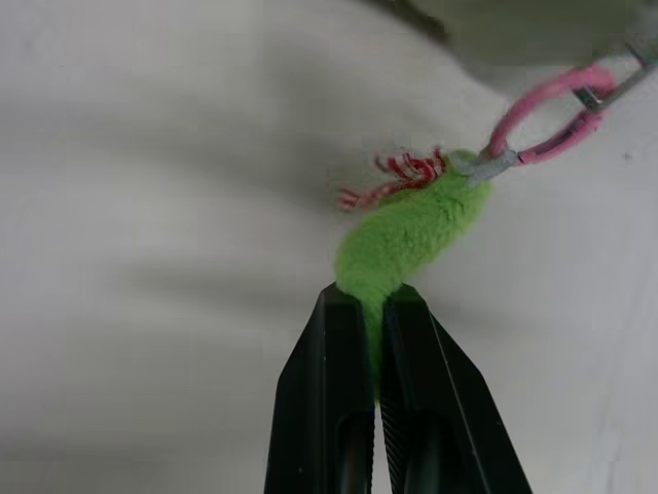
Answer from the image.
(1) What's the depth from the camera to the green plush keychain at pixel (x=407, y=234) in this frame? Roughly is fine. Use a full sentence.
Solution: The estimated depth of the green plush keychain at pixel (x=407, y=234) from the camera is 0.08 metres.
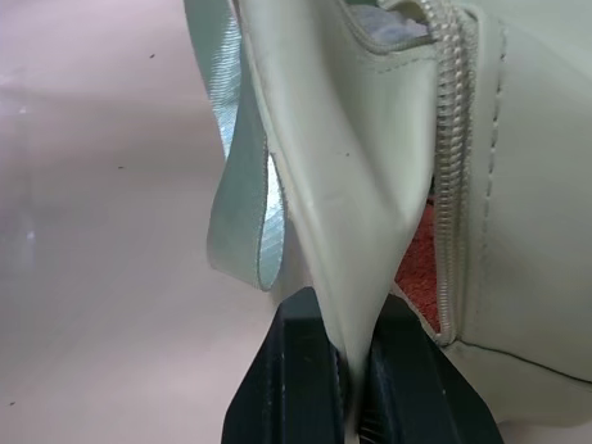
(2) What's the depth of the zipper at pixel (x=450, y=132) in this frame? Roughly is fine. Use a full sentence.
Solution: The estimated depth of the zipper at pixel (x=450, y=132) from the camera is 0.08 metres.
